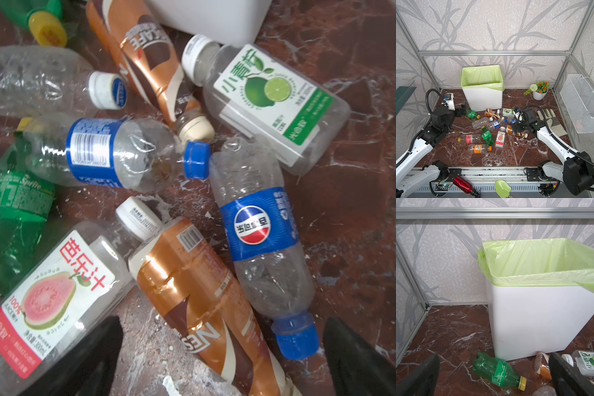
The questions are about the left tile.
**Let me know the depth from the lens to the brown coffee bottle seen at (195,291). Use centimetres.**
14.9 cm

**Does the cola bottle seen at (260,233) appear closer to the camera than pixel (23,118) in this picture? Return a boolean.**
true

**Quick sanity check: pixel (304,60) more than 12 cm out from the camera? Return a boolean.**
true

